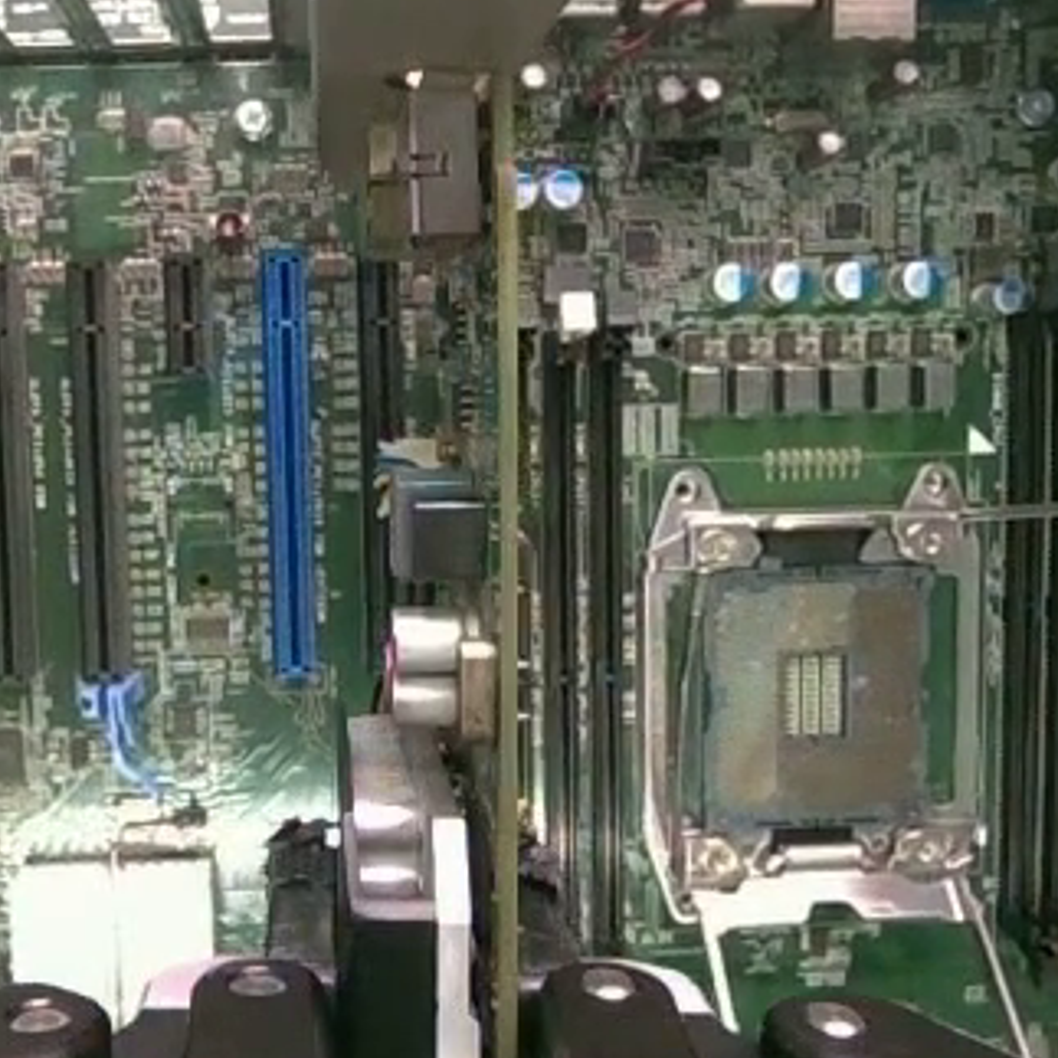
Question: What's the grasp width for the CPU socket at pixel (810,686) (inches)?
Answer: About 3.0 inches

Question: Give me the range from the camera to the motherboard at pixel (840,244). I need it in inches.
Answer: About 11.0 inches

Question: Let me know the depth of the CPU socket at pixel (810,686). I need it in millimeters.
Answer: About 287 millimeters

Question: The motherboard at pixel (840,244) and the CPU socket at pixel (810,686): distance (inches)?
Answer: About 3.9 inches

